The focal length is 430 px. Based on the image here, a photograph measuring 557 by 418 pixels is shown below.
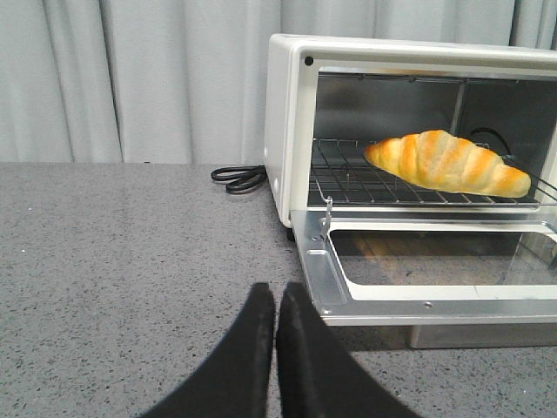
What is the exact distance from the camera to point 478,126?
1.922 ft

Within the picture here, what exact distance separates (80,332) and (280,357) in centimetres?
27.2

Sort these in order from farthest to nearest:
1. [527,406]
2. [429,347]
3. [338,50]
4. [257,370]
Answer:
[338,50] → [429,347] → [527,406] → [257,370]

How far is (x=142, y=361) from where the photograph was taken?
0.293m

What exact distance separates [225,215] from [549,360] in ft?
1.116

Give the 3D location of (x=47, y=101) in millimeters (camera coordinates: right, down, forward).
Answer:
(-333, -130, 622)

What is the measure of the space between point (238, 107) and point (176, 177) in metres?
0.147

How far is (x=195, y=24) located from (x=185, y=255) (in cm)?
36.3

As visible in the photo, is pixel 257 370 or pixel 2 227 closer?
pixel 257 370

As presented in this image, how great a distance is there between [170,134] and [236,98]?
0.116 meters

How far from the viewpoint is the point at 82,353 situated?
298 mm

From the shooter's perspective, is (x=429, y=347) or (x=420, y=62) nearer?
(x=429, y=347)

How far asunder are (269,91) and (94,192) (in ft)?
0.853

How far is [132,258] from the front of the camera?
16.29 inches

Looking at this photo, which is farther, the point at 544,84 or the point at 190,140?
the point at 190,140

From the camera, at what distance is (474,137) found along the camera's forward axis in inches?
23.23

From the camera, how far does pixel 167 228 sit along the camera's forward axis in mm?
474

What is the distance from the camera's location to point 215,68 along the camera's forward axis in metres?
0.646

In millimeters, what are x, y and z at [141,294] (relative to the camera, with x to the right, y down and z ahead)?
(-115, 86, 361)

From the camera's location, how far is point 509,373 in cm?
30.0

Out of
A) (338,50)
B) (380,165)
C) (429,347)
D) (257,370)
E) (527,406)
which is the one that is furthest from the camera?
(380,165)

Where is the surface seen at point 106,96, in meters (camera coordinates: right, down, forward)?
(-0.250, -0.138, 0.627)

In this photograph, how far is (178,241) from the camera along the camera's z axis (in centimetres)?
44.9
